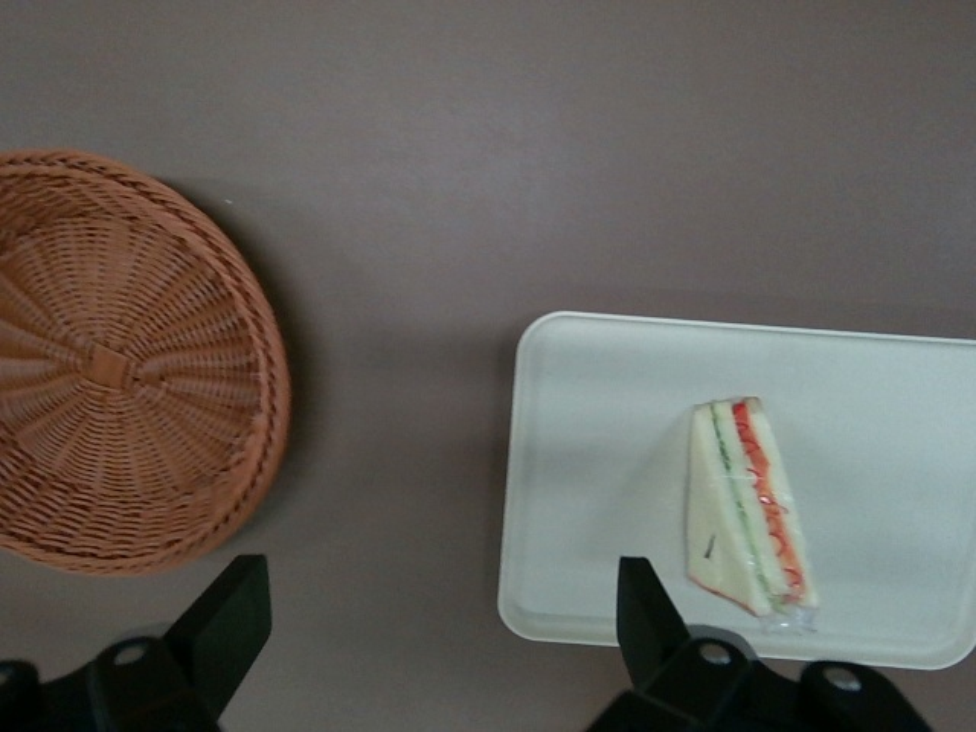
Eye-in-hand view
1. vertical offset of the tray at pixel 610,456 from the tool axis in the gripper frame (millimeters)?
57 mm down
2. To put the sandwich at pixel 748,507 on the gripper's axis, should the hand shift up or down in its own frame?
Down
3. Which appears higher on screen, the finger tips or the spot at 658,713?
The finger tips
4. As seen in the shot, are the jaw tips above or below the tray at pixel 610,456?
Below
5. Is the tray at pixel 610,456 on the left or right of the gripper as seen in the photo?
Right
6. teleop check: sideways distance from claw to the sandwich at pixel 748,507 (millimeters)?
182 mm right
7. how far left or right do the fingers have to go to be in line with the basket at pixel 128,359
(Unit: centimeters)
25.2 cm left
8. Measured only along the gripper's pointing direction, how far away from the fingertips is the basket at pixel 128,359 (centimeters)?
27.4 cm
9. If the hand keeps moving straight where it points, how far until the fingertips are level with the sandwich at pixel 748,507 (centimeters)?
21.4 cm
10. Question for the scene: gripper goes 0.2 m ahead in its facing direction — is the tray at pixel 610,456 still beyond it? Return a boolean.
True
